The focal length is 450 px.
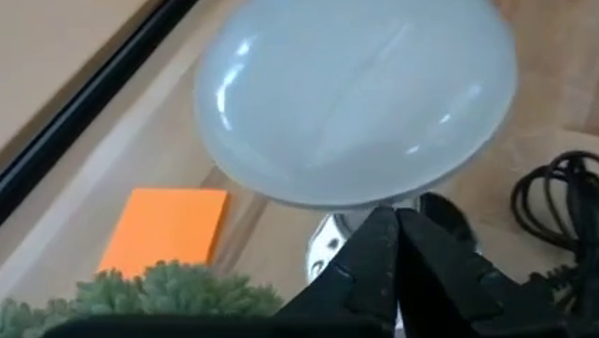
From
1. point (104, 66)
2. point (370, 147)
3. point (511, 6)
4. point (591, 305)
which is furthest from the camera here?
point (104, 66)

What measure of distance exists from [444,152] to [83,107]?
0.361 meters

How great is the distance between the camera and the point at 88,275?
1.016ft

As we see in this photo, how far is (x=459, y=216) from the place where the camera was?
0.837 feet

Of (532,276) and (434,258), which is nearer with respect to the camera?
(434,258)

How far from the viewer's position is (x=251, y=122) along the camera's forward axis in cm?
12.0

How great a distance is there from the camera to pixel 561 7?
1.078 ft

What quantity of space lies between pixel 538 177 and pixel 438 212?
67 mm

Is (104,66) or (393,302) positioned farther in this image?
(104,66)

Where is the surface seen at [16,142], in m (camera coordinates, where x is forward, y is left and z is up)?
(0.414, 0.245, 0.024)

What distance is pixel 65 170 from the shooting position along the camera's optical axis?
14.70 inches

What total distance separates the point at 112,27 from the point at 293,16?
0.410m

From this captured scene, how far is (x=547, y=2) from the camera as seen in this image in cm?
33.6

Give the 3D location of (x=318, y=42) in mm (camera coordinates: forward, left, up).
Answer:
(125, -5, 35)

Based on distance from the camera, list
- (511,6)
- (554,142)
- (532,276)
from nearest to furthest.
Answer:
(532,276), (554,142), (511,6)

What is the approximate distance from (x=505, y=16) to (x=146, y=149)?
0.301 m

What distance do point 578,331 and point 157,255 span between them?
0.291m

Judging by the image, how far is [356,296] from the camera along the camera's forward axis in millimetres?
64

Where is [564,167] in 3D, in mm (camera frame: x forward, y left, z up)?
(257, -159, 1)

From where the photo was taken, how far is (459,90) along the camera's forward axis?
10.9cm

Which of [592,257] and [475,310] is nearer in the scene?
[475,310]

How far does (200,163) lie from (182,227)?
2.13 inches

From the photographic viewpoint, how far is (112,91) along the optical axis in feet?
1.341
